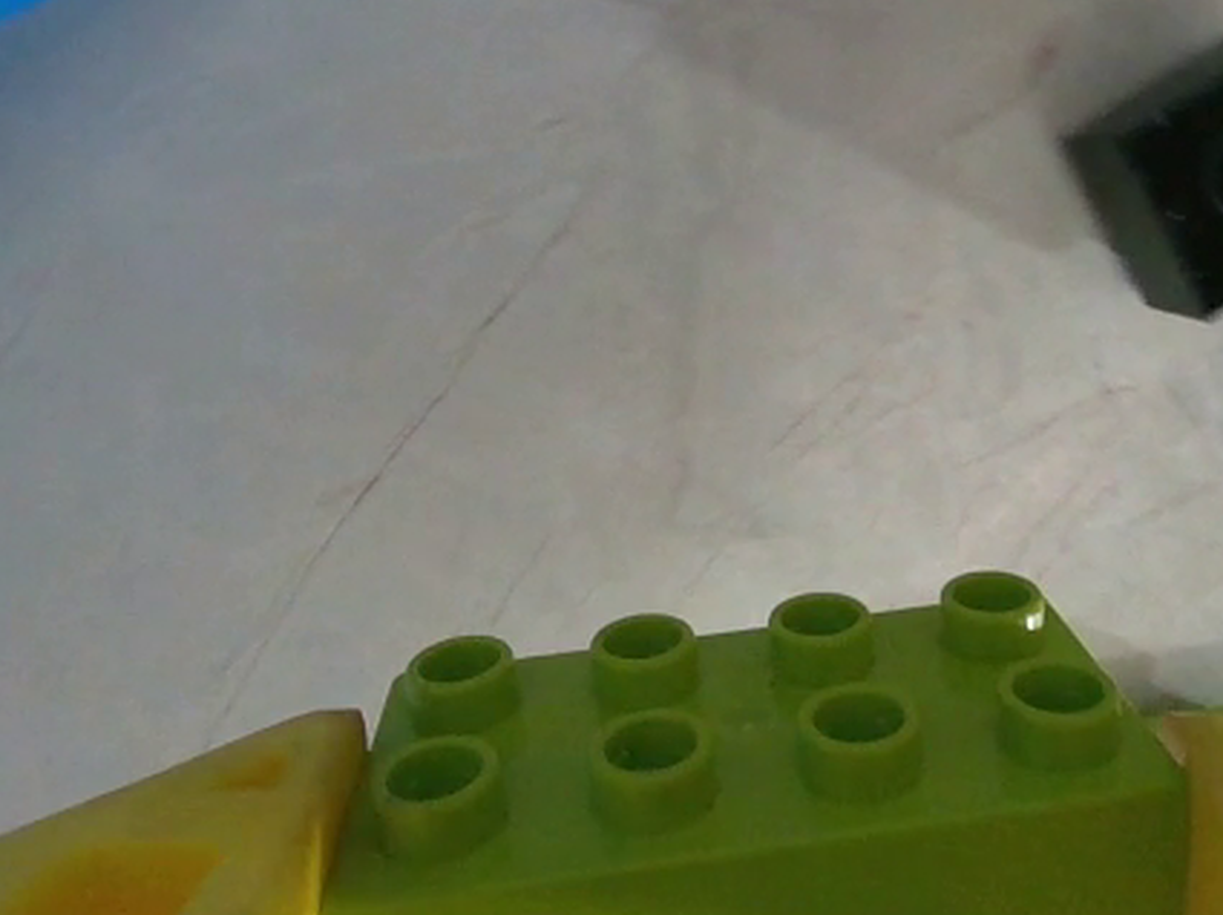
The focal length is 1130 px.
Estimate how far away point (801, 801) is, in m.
0.080
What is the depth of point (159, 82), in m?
0.160
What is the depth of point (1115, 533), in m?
0.196
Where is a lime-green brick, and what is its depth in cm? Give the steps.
Position in the image: (833, 821)
Opposite edges: (328, 880), (1179, 772)
Size in pixels = √((1179 − 328)² + (880 − 772)²) = 858 px
True size ≈ 6.0 cm
Distance from the camera = focal length × true size ÷ size in pixels = 1130 × 6.0 ÷ 858 = 7.9 cm
